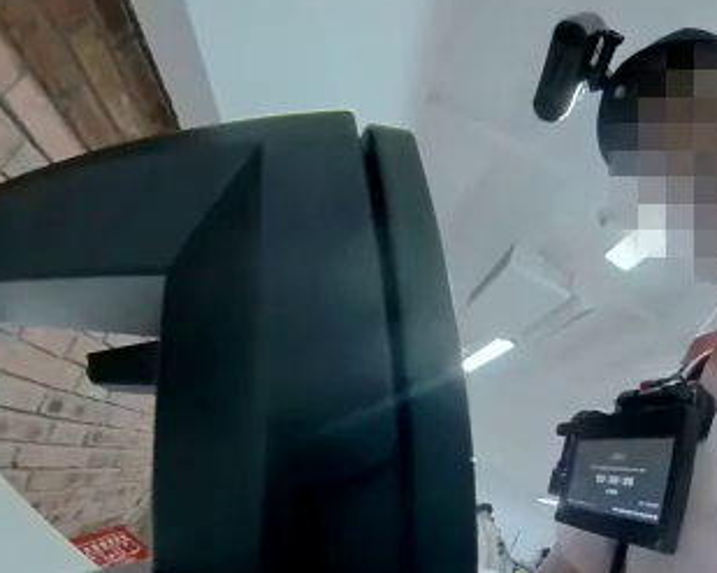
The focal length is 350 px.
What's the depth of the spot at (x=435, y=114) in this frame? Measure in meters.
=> I'd say 2.215 meters.
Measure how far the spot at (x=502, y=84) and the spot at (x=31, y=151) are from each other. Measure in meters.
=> They're about 2.159 meters apart.
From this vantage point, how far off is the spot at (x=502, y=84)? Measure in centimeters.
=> It's 187.4 centimeters away.
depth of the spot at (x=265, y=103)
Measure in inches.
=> Estimated at 22.8 inches.
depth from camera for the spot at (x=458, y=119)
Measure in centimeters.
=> 217.5 centimeters, roughly.
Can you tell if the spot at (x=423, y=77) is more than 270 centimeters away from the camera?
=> No.
